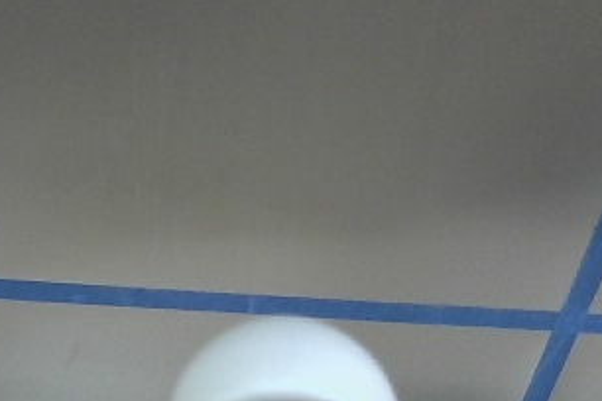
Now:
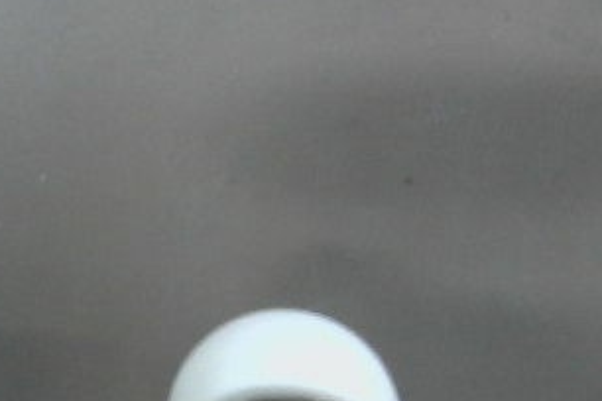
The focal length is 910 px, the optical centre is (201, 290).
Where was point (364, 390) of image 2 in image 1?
moved
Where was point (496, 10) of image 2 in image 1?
out of view
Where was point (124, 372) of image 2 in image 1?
out of view
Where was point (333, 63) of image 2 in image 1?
out of view
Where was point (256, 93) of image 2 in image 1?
out of view
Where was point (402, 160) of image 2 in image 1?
out of view
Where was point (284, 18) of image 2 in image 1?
out of view
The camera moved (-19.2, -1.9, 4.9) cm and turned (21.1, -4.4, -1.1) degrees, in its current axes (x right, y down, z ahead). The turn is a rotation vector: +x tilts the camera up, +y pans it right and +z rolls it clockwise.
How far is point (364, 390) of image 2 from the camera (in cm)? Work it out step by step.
Same point in image 1: it moved, so can't triangulate
Estimated depth ≈ 12.8 cm
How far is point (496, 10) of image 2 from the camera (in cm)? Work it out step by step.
Same point in image 1: out of view, so can't triangulate
Estimated depth ≈ 20.8 cm
